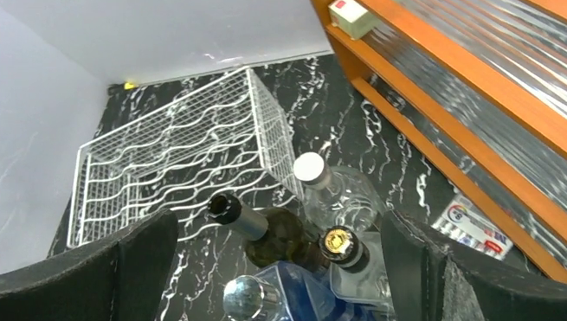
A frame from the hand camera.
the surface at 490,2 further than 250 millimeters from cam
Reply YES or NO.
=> YES
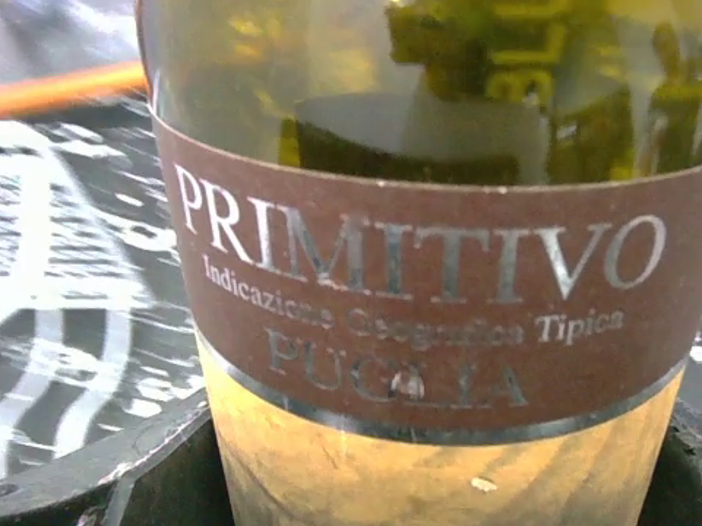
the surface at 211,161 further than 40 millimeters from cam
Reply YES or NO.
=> YES
